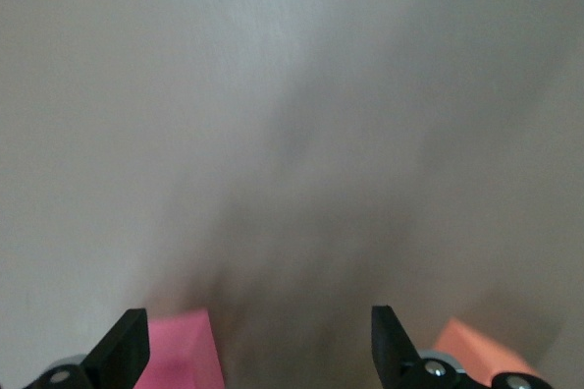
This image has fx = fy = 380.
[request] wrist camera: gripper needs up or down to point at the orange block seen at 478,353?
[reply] down
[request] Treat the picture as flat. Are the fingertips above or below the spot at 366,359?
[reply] above
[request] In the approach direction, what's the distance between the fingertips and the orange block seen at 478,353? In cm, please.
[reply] 5.6
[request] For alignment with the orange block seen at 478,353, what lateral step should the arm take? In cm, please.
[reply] right: 12.8
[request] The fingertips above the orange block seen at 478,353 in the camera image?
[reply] yes
